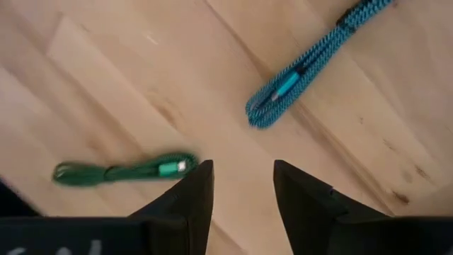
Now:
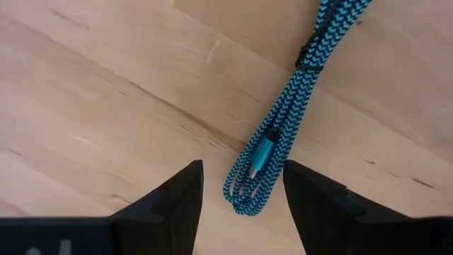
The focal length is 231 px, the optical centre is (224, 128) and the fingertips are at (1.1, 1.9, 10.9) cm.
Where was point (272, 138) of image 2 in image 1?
[300, 72]
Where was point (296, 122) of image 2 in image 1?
[318, 68]
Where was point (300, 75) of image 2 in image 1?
[337, 30]
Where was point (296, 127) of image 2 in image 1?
[317, 72]
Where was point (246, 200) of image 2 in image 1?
[262, 116]
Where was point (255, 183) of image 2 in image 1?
[272, 104]
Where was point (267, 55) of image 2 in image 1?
[318, 8]
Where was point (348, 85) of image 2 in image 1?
[368, 53]
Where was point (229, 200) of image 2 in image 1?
[248, 114]
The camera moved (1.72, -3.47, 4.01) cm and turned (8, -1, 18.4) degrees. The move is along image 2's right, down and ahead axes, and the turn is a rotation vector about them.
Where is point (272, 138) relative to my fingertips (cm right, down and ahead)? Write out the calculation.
Match in image 1: (300, 72)
Lens distortion: small
Without the rotation = (300, 72) rotated by (-8, 1, -18.4) degrees = (286, 83)
Parallax in y = 83 - 138 = -55 px
Pixels from centre = 83 - 128 = -45 px
Depth = (focal length · move down - pixels from centre · move ahead) / parallax = (231 · (-3.47) - (-45) · 4.01) / (-55) = (-801.57 - (-180.45)) / (-55) = -621.12 / (-55) = 11.3 cm
Right of the camera = (x - centre x) · depth / focal length = (272 - 224) · 11.3 / 231 = 2.3 cm
Down from the camera = (y - centre y) · depth / focal length = (138 - 128) · 11.3 / 231 = 0.5 cm
Offset = (right, down, depth) - fingertips = (2.3, 0.5, 11.3) - (1.1, 1.9, 10.9) = (1.2, -1.4, 0.4) cm
Between the fingers? maybe
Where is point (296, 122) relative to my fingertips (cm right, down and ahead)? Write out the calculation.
Match in image 1: (318, 68)
Lens distortion: small
Without the rotation = (318, 68) rotated by (-8, 1, -18.4) degrees = (301, 74)
Parallax in y = 74 - 122 = -48 px
Pixels from centre = 74 - 128 = -54 px
Depth = (focal length · move down - pixels from centre · move ahead) / parallax = (231 · (-3.47) - (-54) · 4.01) / (-48) = (-801.57 - (-216.54)) / (-48) = -585.03 / (-48) = 12.2 cm
Right of the camera = (x - centre x) · depth / focal length = (296 - 224) · 12.2 / 231 = 3.8 cm
Down from the camera = (y - centre y) · depth / focal length = (122 - 128) · 12.2 / 231 = -0.3 cm
Offset = (right, down, depth) - fingertips = (3.8, -0.3, 12.2) - (1.1, 1.9, 10.9) = (2.7, -2.2, 1.3) cm
Between the fingers? no
